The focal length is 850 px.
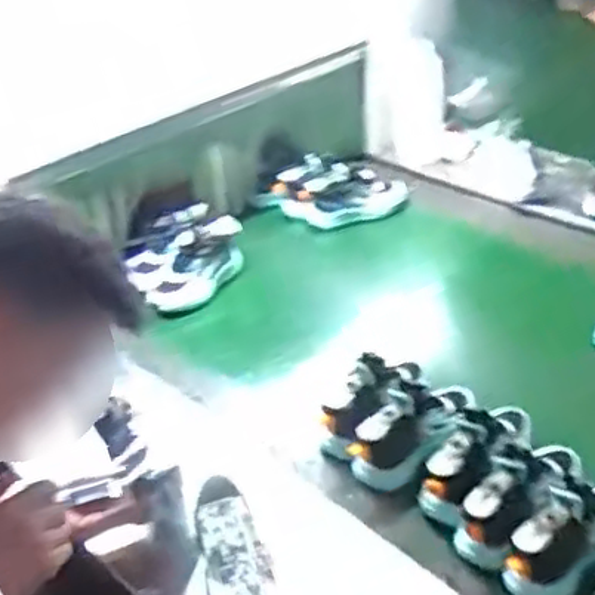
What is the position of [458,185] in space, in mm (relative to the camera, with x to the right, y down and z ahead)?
(326, -227, 1707)

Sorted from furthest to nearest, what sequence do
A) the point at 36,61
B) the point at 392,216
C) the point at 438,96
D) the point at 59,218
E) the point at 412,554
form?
the point at 438,96 → the point at 392,216 → the point at 36,61 → the point at 412,554 → the point at 59,218

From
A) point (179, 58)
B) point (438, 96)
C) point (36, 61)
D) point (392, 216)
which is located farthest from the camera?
point (438, 96)

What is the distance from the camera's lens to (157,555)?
106.7cm

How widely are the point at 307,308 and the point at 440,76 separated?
2.107 feet

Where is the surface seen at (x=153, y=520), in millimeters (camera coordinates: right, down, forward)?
(-174, 270, 1049)

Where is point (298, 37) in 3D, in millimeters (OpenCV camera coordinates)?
(2, -511, 1664)

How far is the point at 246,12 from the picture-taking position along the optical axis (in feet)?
5.185

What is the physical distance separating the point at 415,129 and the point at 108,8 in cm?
78.8

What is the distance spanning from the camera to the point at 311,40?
1.680m

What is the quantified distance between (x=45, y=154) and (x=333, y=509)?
0.727 meters

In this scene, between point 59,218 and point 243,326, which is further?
point 243,326

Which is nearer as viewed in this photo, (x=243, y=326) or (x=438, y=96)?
(x=243, y=326)

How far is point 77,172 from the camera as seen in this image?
1.412m

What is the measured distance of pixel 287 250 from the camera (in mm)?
1652

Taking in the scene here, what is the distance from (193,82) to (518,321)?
0.725 metres

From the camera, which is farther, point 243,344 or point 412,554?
point 243,344

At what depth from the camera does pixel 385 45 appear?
1807 mm

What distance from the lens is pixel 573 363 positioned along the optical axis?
133.4cm

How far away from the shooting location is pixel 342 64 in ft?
5.726

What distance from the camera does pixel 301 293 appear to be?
1.628 meters

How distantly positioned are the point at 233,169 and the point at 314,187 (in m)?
0.172

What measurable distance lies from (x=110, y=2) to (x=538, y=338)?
0.905 meters
